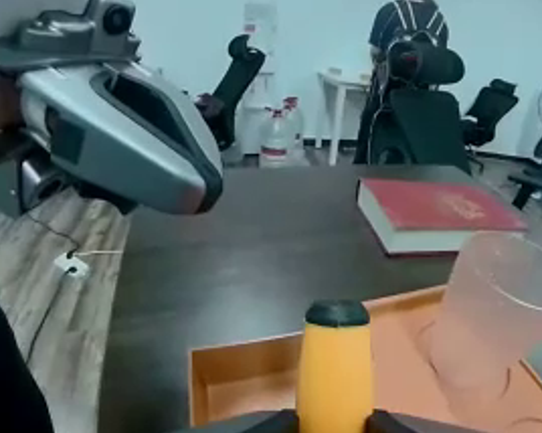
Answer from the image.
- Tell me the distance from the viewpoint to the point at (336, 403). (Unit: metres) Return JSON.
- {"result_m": 0.09}
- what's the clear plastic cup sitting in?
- The clear cup is in the shallow orange tray.
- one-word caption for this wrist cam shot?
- Workspace
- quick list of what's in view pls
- A robot arm, a dark table, a red book, an orange tray, a clear cup, a yellow object with a black end, office chairs, water bottles and a person in the background.
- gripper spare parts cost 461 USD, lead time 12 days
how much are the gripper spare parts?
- The gripper spare parts cost 461 USD.
